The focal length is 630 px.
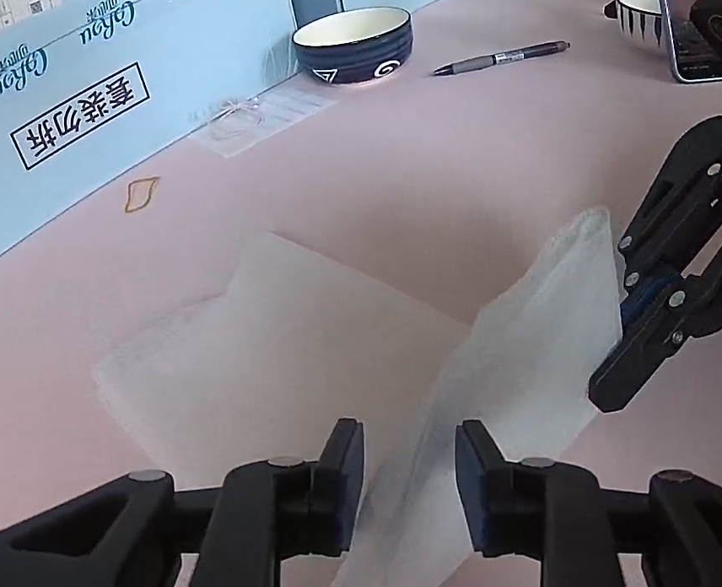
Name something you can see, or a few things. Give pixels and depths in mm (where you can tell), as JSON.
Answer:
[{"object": "pink table", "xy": [403, 175], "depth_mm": 431}, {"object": "dark bowl", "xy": [354, 45], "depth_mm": 518}, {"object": "rubber band", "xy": [143, 194]}, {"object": "white translucent shopping bag", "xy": [268, 344], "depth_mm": 328}, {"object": "pen", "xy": [500, 59], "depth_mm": 547}]

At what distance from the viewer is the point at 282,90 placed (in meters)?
0.596

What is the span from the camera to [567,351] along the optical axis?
0.677ft

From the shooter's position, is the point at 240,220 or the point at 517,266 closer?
the point at 517,266

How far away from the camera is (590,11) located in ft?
2.097

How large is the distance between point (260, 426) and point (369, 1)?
547 mm

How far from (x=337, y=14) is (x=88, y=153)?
283 millimetres

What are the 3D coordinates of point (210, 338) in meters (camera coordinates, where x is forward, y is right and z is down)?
(0.341, -0.083, 0.025)

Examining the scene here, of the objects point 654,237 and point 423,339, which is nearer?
point 654,237

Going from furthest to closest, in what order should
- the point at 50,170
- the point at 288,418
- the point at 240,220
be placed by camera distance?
the point at 50,170 → the point at 240,220 → the point at 288,418

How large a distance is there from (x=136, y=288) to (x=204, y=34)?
27.2 centimetres

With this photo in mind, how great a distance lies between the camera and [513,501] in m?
0.105

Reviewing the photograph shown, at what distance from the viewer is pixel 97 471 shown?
28.3cm

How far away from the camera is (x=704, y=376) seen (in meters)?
0.253

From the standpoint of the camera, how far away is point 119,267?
1.370 feet

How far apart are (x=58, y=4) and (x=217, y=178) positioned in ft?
0.657

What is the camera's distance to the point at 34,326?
386 millimetres

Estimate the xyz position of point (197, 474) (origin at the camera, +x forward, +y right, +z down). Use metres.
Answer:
(0.271, -0.074, 0.081)
